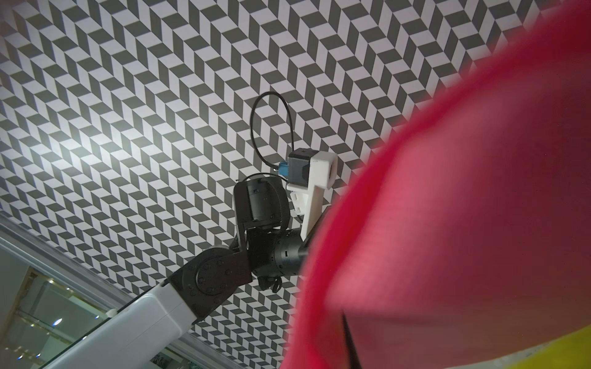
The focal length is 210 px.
Between point (258, 58) and point (129, 182), the greater distance from the camera belongs to point (129, 182).
In this photo, of point (101, 59) and point (252, 181), the one closer to the camera is point (252, 181).
The actual distance between point (252, 270) and point (262, 90) is close to 0.287 m.
Point (313, 115) sits 0.394 m from the camera.
The z-distance from the camera to point (252, 270) is 0.276 m.
The camera sees point (262, 90) at a depth of 0.377 m.
